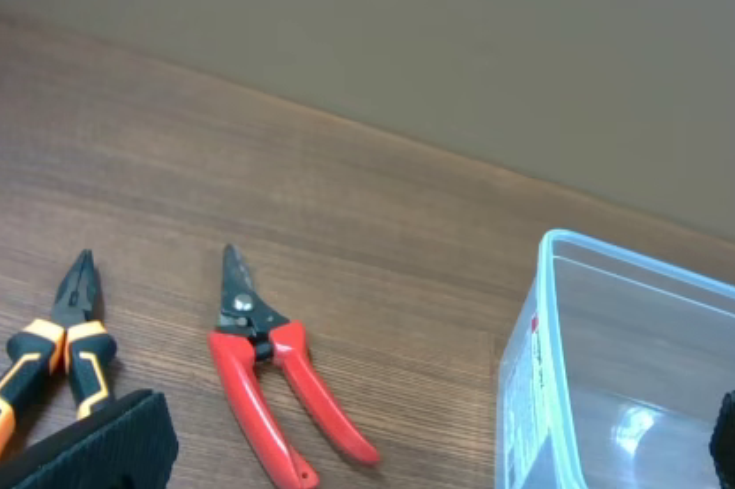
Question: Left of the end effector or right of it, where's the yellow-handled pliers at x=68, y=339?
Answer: Left.

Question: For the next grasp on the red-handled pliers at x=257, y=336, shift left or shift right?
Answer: Left.

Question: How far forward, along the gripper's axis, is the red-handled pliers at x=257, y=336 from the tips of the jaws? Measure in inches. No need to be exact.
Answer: 7 in.

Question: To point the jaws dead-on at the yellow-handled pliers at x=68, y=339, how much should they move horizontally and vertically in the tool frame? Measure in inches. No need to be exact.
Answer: Left by 7 in; down by 4 in.

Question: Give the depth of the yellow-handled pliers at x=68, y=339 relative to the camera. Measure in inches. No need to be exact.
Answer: 10 in.

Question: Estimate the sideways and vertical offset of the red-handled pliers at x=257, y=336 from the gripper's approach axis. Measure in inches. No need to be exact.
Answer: Left by 4 in; down by 5 in.

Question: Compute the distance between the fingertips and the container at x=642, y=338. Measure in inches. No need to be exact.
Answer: 11 in.

